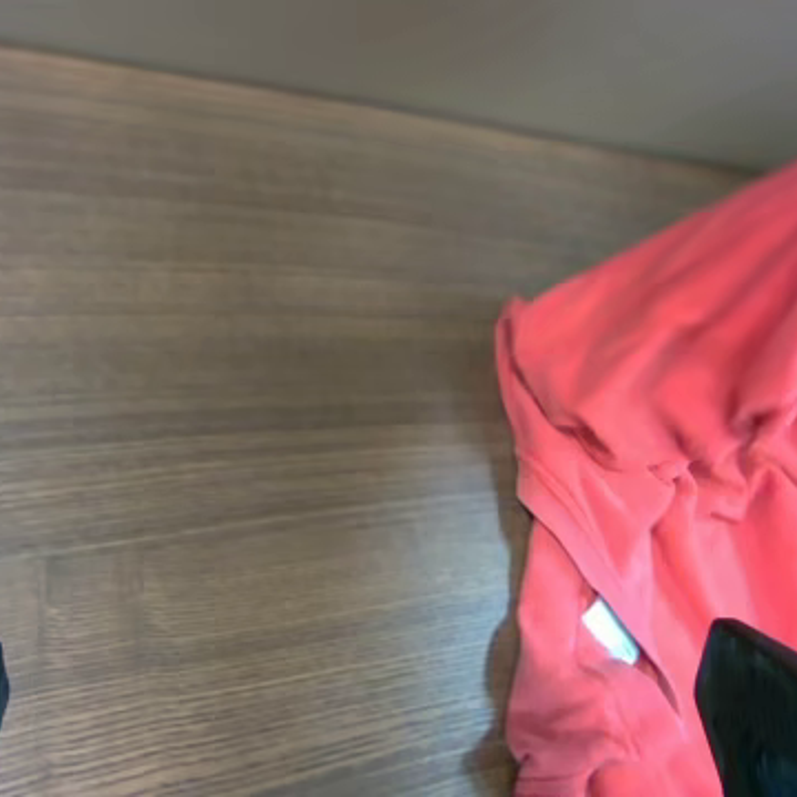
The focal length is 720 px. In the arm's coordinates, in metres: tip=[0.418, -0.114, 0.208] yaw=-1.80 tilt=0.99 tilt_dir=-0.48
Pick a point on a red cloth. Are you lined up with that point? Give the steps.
Red cloth: pixel (694, 490)
Where the gripper would land if it went straight down: (144, 735)
Offset right in the picture ≈ 0.294 m
Offset up in the picture ≈ 0.139 m
Picture right, in the arm's axes = (cos(yaw), sin(yaw)) = (cos(-1.80), sin(-1.80)) = (-0.227, -0.974)
Picture up, in the arm's axes = (-sin(yaw), cos(yaw)) = (0.974, -0.227)
Move = offset right × picture right + offset up × picture up = 0.294 × (-0.227, -0.974) + 0.139 × (0.974, -0.227) = (0.069, -0.318) m
Goal = tip + move = (0.418, -0.114) + (0.069, -0.318) = (0.487, -0.432) m
Distance to move = √(0.069² + (-0.318)²) = 0.325 m
Lined up (within 0.02 m)? 0.325 ≥ 0.02, so no
